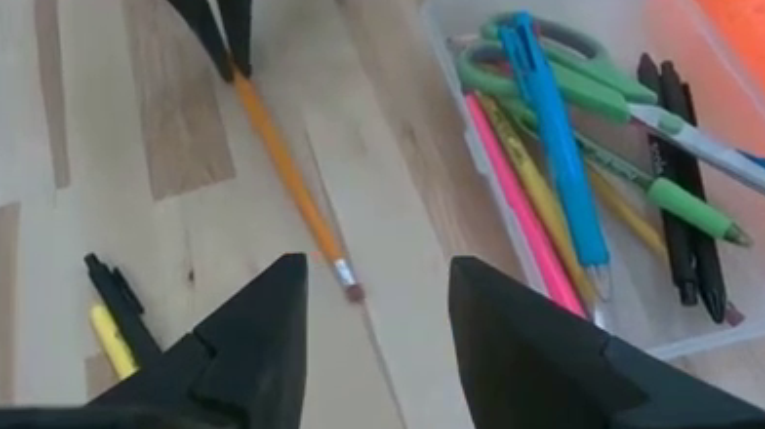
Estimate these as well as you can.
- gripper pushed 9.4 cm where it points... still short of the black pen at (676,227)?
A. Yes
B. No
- A
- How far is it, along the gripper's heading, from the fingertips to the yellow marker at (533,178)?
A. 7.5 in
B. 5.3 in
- A
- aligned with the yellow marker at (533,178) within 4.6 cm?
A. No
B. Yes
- A
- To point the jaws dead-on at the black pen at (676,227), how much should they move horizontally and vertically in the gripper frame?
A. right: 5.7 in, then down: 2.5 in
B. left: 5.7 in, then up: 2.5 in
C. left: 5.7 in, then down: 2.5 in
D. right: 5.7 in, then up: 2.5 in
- A
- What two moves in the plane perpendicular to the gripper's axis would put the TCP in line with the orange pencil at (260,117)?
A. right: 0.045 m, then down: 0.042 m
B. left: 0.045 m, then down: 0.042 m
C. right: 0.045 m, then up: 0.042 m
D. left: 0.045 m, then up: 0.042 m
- B
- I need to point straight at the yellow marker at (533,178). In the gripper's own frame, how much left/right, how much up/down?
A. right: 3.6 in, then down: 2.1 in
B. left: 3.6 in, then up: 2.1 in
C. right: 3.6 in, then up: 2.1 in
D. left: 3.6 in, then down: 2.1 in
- A
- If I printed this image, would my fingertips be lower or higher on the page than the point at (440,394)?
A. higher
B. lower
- A
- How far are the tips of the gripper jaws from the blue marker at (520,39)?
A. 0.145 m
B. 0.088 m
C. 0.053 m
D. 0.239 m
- D
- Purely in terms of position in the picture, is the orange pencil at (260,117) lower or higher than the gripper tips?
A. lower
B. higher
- B
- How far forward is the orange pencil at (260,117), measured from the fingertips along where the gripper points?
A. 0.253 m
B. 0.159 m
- A
